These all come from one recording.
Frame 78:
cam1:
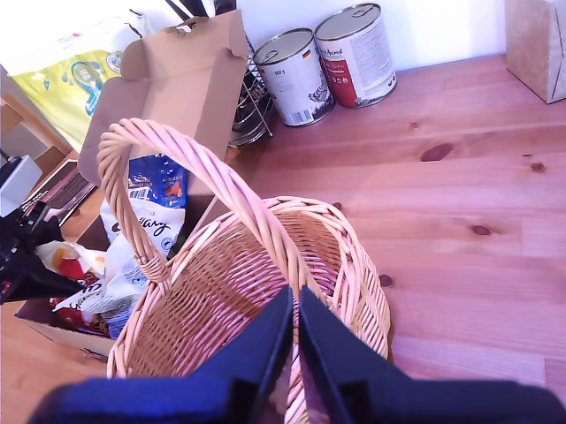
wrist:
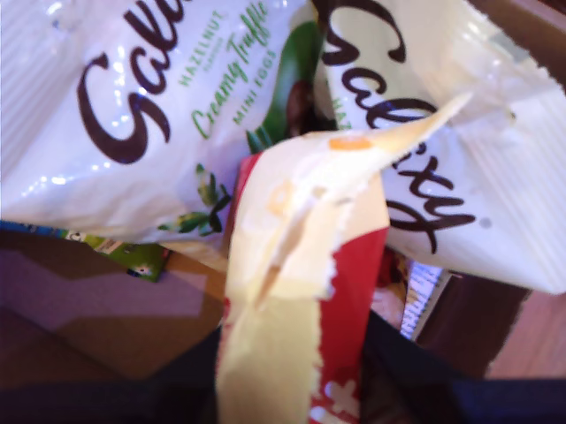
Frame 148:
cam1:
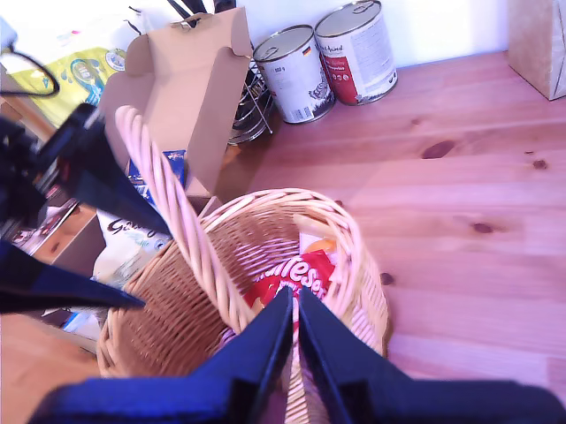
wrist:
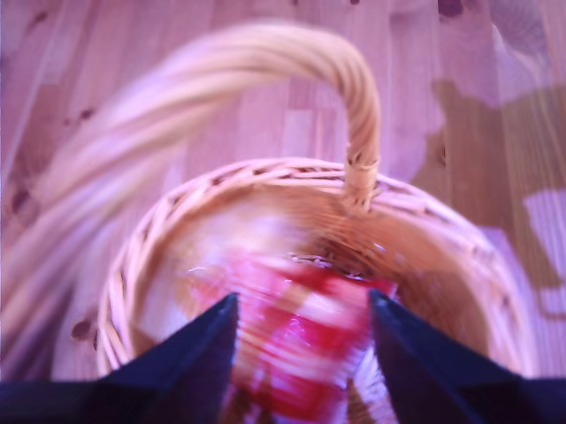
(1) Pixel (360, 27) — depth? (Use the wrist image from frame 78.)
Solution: 4.7 inches.
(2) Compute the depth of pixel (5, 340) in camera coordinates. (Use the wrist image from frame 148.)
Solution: 13.3 inches.
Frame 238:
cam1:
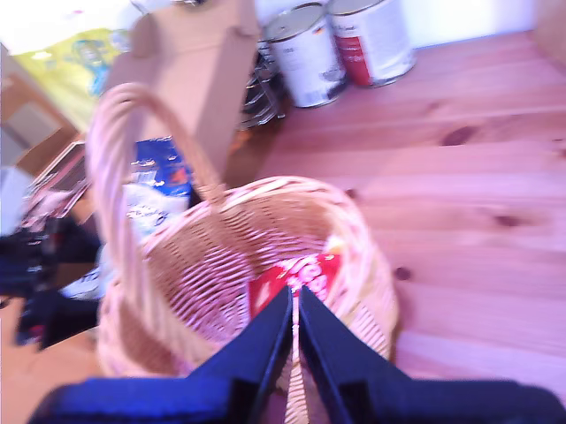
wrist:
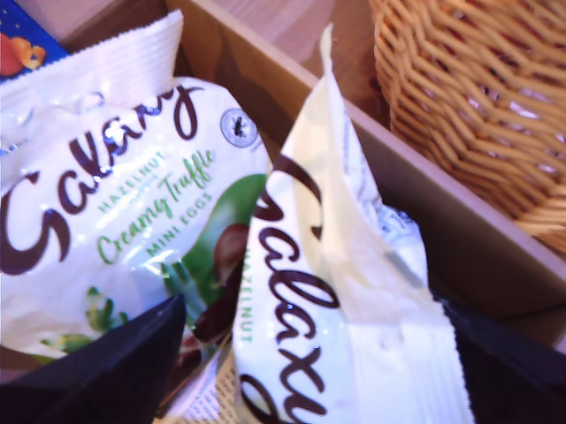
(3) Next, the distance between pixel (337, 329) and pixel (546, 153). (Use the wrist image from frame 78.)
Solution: 2.7 inches.
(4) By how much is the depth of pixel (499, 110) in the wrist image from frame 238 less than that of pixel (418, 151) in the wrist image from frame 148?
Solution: 8.2 inches.
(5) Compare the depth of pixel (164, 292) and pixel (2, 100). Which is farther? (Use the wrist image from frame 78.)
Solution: Pixel (164, 292).
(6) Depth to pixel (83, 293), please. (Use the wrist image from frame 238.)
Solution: 4.6 inches.
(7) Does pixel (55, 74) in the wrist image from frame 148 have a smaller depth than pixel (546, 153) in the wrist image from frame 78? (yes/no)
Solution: No.
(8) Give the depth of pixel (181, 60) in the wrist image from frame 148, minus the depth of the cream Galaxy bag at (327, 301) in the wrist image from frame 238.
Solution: 11.8 inches.
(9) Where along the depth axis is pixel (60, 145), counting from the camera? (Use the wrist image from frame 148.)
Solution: 15.7 inches.
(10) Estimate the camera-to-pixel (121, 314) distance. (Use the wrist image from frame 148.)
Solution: 8.3 inches.
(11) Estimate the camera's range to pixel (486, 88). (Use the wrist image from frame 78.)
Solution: 4.1 inches.
